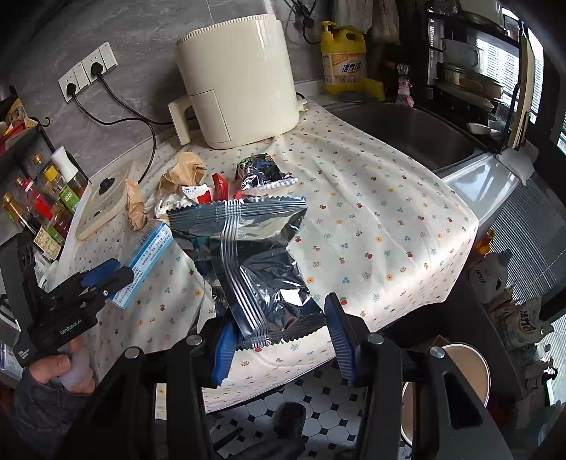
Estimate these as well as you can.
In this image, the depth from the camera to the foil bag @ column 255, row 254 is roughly 99 mm.
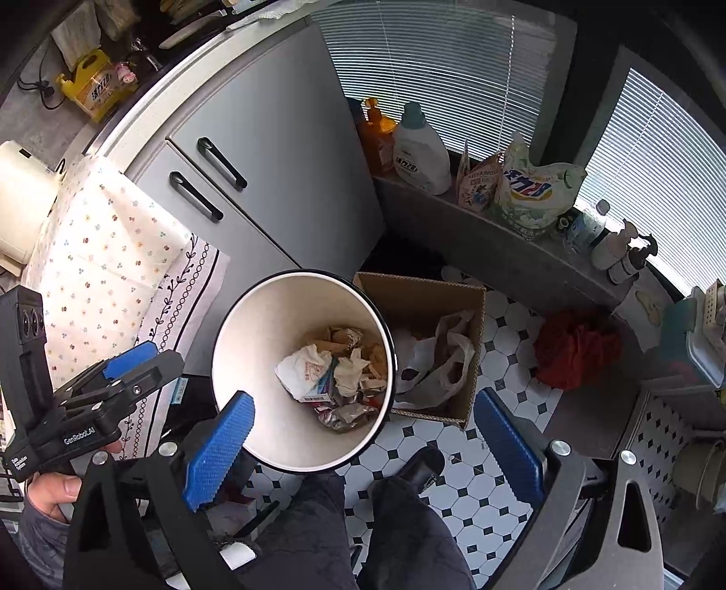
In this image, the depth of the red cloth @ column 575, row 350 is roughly 628 mm.
